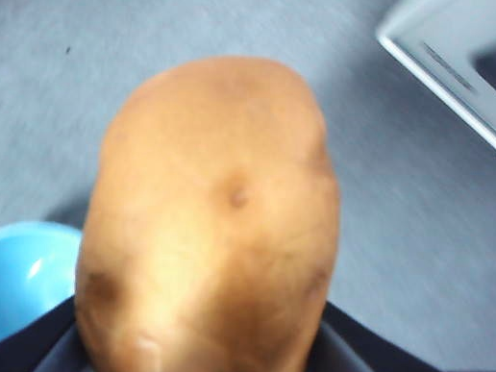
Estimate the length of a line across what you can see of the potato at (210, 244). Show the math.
True span: about 5.1 cm
Edges: (86, 222), (333, 266)
Apparent span = sqrt((333 - 86)^2 + (266 - 222)^2) = 251 px
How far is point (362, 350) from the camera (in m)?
0.089
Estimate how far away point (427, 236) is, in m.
0.305
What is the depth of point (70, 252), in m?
0.296
